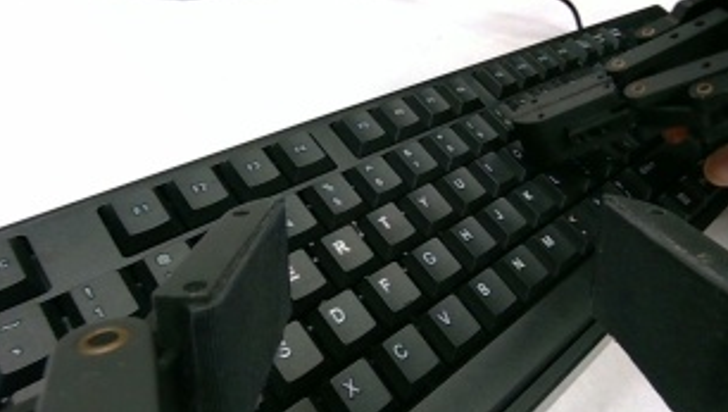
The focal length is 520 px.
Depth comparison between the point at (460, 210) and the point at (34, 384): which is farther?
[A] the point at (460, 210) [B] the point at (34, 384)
[A]

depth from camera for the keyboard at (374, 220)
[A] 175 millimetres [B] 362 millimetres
[A]

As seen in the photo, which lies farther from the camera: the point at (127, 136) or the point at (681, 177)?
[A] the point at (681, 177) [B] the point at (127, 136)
[A]

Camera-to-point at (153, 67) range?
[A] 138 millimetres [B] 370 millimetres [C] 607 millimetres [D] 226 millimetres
[D]

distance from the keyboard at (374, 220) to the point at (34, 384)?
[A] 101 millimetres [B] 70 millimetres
[A]

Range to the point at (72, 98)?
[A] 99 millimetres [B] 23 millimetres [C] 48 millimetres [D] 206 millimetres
[D]

